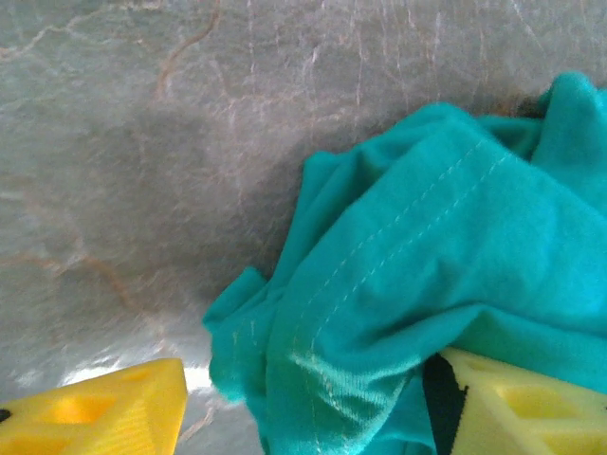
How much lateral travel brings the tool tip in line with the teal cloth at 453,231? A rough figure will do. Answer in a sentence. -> To line the gripper up with the teal cloth at 453,231, it needs to move 3 cm to the right.
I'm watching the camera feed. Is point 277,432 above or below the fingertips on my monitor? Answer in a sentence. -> Point 277,432 appears below the fingertips in the photo.
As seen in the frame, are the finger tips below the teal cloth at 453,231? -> Yes.
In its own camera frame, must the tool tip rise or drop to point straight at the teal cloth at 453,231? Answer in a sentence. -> To point straight at the teal cloth at 453,231, the robot's hand shifts in its camera picture up.
